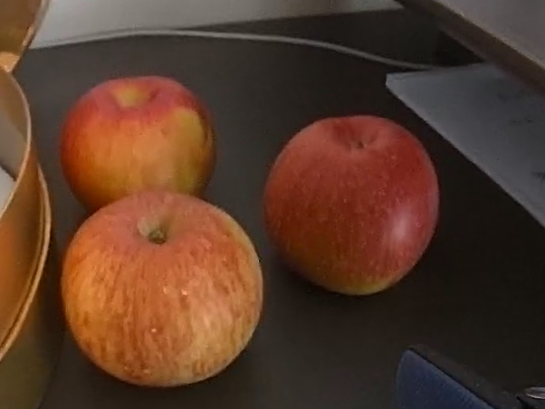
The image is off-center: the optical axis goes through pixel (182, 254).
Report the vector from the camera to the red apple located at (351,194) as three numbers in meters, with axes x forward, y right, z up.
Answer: 0.276, 0.070, 0.002
